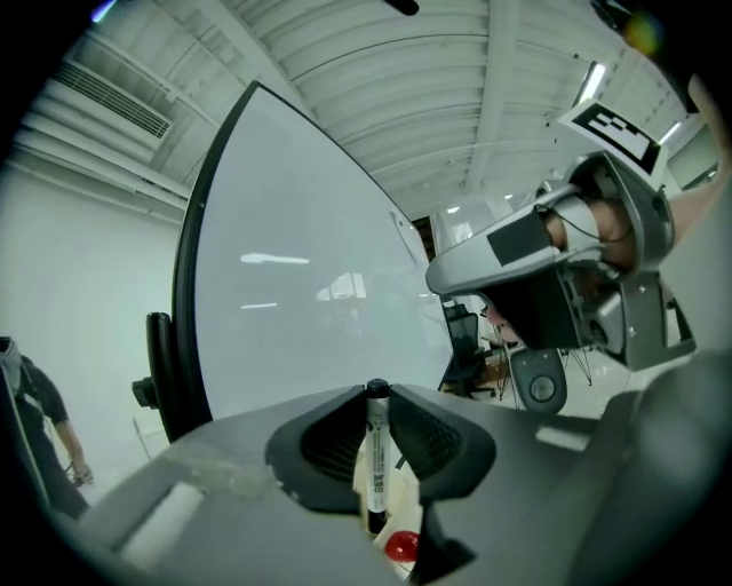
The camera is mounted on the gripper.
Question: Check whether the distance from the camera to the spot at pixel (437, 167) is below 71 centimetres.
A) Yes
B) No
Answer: B) No

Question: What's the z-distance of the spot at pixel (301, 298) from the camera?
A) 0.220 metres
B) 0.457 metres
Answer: A) 0.220 metres

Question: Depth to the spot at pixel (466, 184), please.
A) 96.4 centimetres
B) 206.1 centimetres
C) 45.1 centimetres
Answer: B) 206.1 centimetres

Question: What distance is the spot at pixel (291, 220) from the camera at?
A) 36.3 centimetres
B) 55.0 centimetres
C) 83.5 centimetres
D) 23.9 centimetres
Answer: D) 23.9 centimetres

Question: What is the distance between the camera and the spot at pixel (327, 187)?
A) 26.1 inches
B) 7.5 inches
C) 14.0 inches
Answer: C) 14.0 inches

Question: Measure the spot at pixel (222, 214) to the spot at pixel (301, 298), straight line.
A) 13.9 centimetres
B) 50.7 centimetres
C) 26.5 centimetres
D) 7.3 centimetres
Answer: A) 13.9 centimetres

